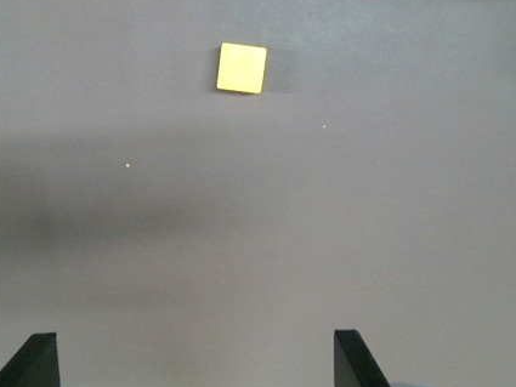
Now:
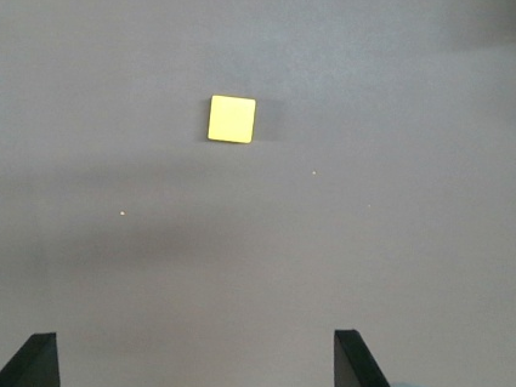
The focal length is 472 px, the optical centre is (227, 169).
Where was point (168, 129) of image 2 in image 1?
[175, 78]
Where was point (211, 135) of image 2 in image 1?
[220, 85]
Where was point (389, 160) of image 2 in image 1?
[401, 115]
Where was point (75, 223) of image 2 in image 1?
[80, 175]
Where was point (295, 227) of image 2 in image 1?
[303, 182]
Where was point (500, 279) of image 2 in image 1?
[509, 238]
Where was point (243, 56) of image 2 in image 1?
[254, 3]
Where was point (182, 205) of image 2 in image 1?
[189, 158]
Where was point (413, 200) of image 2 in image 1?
[424, 156]
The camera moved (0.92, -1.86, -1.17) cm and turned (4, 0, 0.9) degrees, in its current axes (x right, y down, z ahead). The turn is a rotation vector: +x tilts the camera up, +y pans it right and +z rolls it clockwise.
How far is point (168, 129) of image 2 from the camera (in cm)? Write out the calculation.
In image 1: (175, 78)
Lens distortion: small
Without the rotation = (175, 78) rotated by (-4, 0, -0.9) degrees = (174, 113)
Shift in y = 113 − 129 = -16 px
Pixels from centre = 113 − 169 = -56 px
Depth = (focal length × move down − pixels from centre × move ahead) / shift = (472 × (-1.86) − (-56) × (-1.17)) / (-16) = (-877.92 − 65.52) / (-16) = -943.44 / (-16) = 59.0 cm
